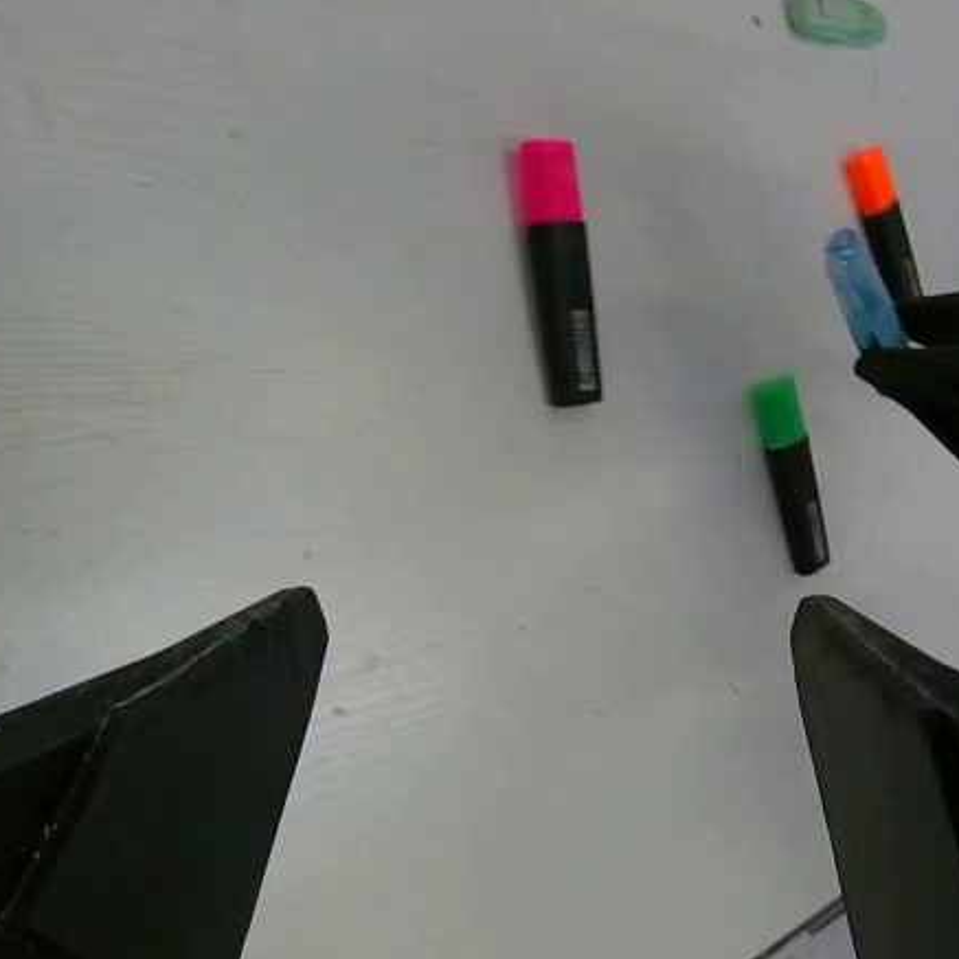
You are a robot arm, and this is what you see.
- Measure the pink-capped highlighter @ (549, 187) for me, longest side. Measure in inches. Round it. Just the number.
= 4
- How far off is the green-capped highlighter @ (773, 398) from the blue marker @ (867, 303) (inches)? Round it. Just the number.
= 3
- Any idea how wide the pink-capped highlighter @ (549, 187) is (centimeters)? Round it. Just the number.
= 2
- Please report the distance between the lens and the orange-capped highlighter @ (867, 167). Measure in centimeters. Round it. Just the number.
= 48
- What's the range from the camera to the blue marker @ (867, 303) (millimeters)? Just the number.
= 356
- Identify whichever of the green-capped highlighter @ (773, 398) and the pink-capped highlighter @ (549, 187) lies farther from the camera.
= green-capped highlighter
